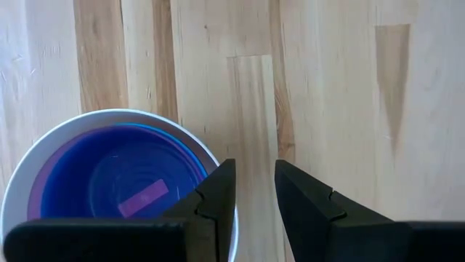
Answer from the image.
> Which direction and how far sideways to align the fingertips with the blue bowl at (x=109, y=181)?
116 millimeters to the left.
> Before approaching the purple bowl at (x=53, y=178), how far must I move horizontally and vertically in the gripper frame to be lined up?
147 millimeters to the left / 36 millimeters down.
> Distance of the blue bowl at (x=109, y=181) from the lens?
198 millimeters.
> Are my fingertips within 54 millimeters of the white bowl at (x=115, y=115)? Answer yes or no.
No.
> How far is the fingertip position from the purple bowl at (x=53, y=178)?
161 millimeters.
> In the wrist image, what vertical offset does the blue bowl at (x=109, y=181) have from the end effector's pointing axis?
50 millimeters down.
